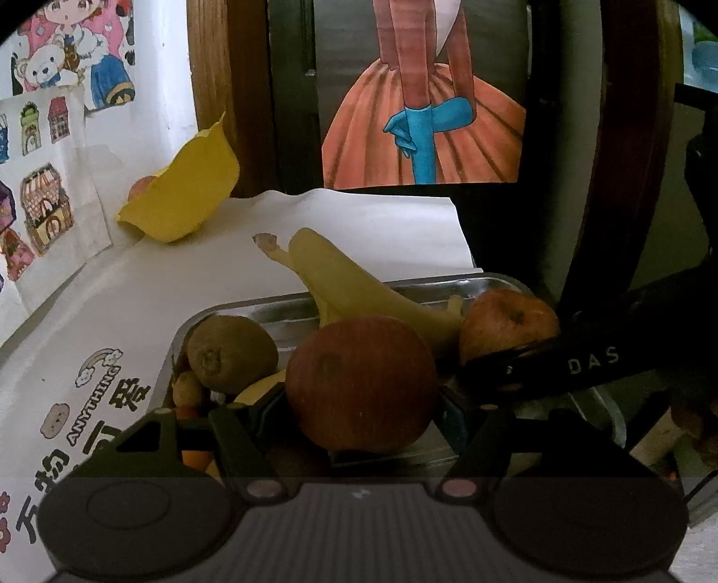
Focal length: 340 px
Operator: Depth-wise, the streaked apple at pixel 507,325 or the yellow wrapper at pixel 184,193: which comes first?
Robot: The streaked apple
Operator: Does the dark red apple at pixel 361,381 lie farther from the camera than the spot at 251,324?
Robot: No
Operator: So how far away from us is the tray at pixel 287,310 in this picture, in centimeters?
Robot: Approx. 27 centimeters
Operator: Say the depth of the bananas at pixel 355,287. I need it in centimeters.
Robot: Approx. 20 centimeters
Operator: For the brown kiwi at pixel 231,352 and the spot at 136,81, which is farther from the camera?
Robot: The spot at 136,81
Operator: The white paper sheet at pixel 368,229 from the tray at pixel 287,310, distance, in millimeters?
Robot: Approx. 191 millimeters
